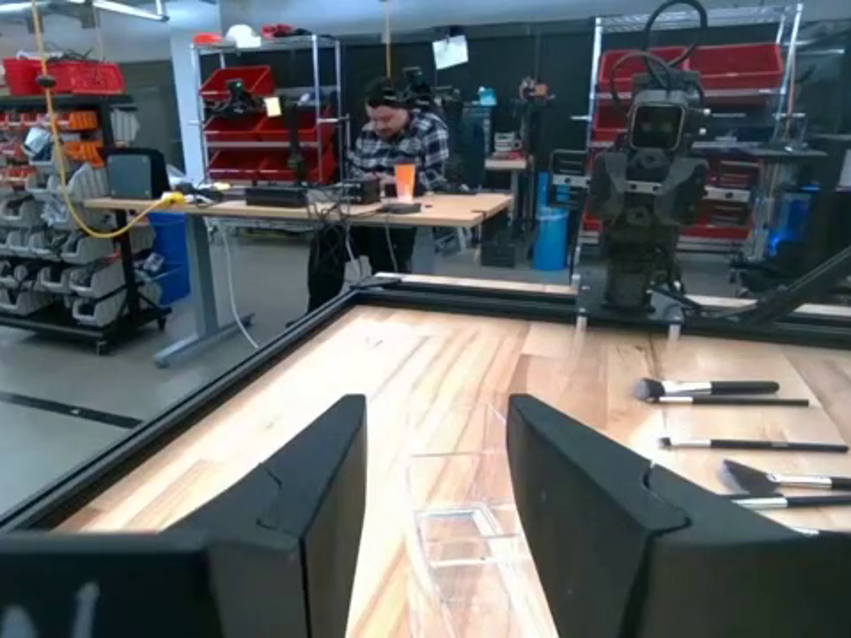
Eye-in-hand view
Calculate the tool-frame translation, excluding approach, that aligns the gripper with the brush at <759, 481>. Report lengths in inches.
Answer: right 10.1, down 7.5
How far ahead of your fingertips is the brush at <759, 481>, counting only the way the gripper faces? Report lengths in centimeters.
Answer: 25.0
